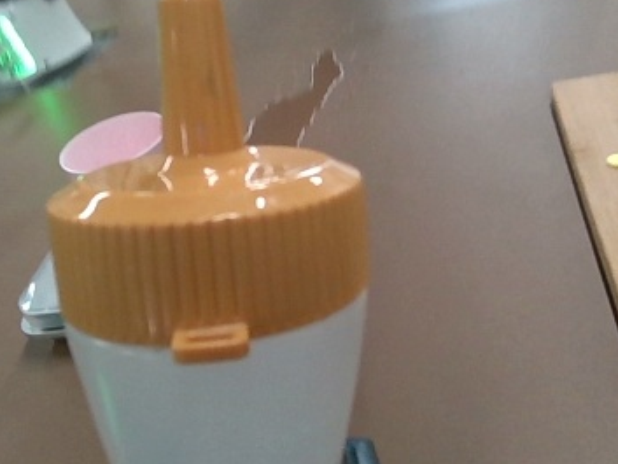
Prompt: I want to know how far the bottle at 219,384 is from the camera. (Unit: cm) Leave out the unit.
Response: 9.2

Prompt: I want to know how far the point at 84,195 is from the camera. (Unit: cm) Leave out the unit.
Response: 9.7

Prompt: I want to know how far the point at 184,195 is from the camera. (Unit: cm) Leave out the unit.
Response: 9.2

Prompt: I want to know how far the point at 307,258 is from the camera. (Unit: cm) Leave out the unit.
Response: 9.2

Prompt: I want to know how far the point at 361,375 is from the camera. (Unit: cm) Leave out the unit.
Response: 40.2

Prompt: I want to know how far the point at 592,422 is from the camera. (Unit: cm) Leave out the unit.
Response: 34.3

